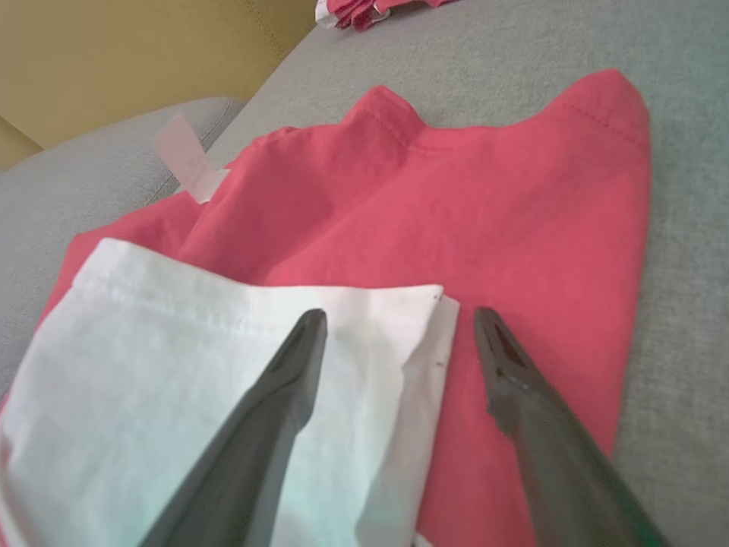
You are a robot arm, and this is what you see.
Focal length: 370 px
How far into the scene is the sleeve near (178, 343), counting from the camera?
0.120 m
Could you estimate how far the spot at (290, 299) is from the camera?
0.124 m
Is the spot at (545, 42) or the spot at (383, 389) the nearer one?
the spot at (383, 389)
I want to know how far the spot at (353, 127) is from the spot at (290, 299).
0.087 m
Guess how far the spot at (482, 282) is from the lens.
0.113 m
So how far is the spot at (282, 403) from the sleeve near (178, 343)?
0.062 m
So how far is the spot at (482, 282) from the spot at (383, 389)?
0.045 m
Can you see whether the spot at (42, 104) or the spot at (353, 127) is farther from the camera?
the spot at (42, 104)
